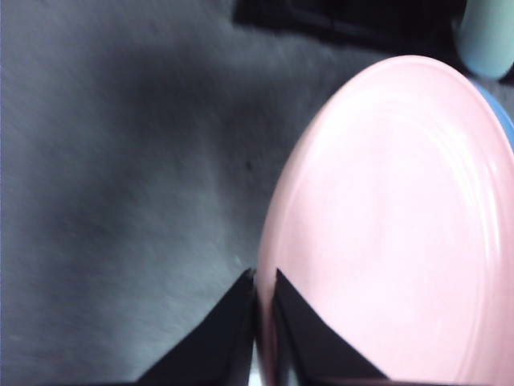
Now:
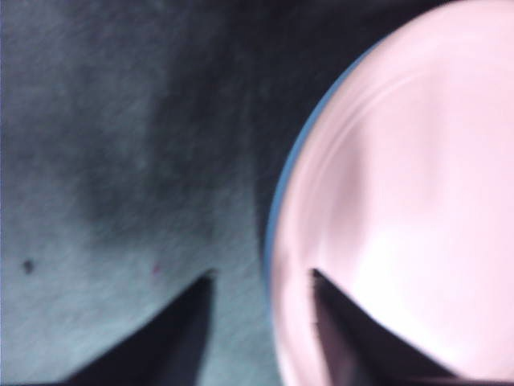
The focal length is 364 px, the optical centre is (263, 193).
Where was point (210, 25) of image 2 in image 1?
[327, 72]
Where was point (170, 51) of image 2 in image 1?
[311, 81]
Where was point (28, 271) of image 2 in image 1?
[249, 167]
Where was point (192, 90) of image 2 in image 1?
[319, 98]
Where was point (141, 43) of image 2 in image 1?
[300, 76]
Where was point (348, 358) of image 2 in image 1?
on the gripper
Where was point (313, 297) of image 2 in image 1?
on the gripper
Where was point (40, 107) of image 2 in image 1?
[261, 97]
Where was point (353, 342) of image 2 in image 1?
on the gripper
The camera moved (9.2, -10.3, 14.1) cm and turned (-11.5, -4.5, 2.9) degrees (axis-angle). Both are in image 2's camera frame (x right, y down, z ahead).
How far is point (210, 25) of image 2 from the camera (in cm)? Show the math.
Same point in image 1: (327, 72)
Lens distortion: small
Without the rotation = (327, 72) rotated by (11.5, 4.5, -2.9) degrees = (356, -24)
Shift in x = 356 - 210 = 146 px
Pixels from centre = 356 - 263 = 93 px
Depth = (focal length * move right - pixels from centre * move ahead) / shift = (364 * 9.2 - 93 * 14.1) / 146 = (3348.8 - 1311.3) / 146 = 2037.5 / 146 = 14.0 cm
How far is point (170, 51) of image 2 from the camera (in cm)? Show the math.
Same point in image 1: (311, 81)
Lens distortion: small
Without the rotation = (311, 81) rotated by (11.5, 4.5, -2.9) degrees = (338, -11)
Shift in x = 338 - 170 = 168 px
Pixels from centre = 338 - 263 = 75 px
Depth = (focal length * move right - pixels from centre * move ahead) / shift = (364 * 9.2 - 75 * 14.1) / 168 = (3348.8 - 1057.5) / 168 = 2291.3 / 168 = 13.6 cm
